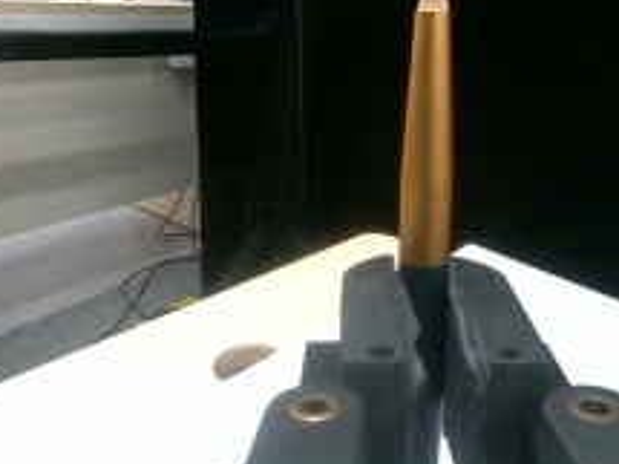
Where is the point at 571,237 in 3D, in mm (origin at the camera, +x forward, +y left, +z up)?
(1166, -506, -11)

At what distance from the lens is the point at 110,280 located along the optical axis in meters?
1.775

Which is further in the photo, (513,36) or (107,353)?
(513,36)

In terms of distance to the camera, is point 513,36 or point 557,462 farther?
point 513,36

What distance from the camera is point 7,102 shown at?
1.372m

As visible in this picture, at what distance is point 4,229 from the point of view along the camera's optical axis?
1.453 metres

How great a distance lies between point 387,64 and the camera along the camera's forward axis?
1.352m

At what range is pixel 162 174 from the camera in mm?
1759

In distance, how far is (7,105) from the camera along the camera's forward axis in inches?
54.07

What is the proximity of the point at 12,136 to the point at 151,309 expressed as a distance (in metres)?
0.531

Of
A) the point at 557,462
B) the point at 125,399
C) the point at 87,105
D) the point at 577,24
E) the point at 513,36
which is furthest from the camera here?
the point at 87,105

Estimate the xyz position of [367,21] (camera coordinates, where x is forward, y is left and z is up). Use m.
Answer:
(1.365, -0.127, 0.450)

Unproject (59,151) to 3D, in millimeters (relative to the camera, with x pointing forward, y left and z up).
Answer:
(1496, 569, 182)

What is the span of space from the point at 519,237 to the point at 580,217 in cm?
13.5

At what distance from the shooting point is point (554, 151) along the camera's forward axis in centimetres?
115.6

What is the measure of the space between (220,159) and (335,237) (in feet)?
1.163

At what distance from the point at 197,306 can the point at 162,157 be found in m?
1.350

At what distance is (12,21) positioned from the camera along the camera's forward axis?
1203mm

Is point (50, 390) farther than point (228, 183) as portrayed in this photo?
No

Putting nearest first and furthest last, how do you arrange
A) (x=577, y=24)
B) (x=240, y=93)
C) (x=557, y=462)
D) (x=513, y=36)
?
(x=557, y=462) < (x=577, y=24) < (x=513, y=36) < (x=240, y=93)

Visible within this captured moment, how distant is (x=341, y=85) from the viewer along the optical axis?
4.676 ft

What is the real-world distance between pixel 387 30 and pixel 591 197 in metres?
0.548

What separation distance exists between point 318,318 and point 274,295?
0.048m
